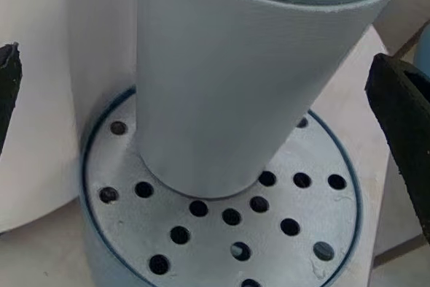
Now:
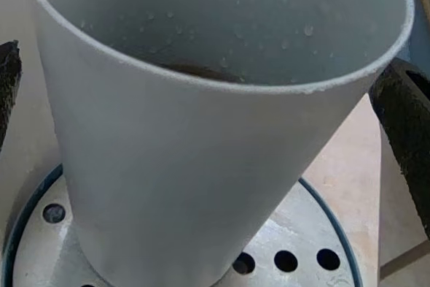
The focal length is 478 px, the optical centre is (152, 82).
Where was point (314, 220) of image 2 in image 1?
[328, 152]
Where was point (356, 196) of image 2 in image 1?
[368, 148]
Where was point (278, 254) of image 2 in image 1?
[296, 175]
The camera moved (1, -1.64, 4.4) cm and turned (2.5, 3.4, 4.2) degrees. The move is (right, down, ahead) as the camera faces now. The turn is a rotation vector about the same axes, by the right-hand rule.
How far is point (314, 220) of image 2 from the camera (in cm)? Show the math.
In image 1: (328, 152)
Lens distortion: small
Corrected for the turn = (328, 152) rotated by (-2.5, -3.4, -4.2) degrees = (303, 160)
Shift in y = 160 - 220 = -60 px
Pixels from centre = 160 - 82 = 78 px
Depth = (focal length × move down - pixels from centre × move ahead) / shift = (478 × (-1.64) - 78 × 4.4) / (-60) = (-783.92 - 343.2) / (-60) = -1127.12 / (-60) = 18.8 cm
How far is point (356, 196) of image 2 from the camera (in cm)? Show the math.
In image 1: (368, 148)
Lens distortion: small
Corrected for the turn = (368, 148) rotated by (-2.5, -3.4, -4.2) degrees = (341, 153)
Shift in y = 153 - 196 = -43 px
Pixels from centre = 153 - 82 = 71 px
Depth = (focal length × move down - pixels from centre × move ahead) / shift = (478 × (-1.64) - 71 × 4.4) / (-43) = (-783.92 - 312.4) / (-43) = -1096.32 / (-43) = 25.5 cm
